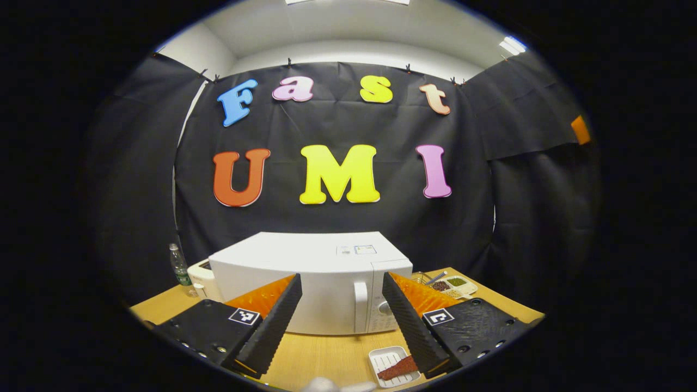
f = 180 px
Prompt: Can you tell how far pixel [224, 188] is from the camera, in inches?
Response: 24.8 inches

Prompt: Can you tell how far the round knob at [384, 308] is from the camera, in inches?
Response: 10.2 inches

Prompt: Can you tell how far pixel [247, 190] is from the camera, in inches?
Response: 25.8 inches

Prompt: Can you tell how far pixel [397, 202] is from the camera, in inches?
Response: 28.9 inches

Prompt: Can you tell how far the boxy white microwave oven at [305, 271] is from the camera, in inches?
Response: 9.8 inches

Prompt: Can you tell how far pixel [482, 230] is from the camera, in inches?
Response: 26.6 inches

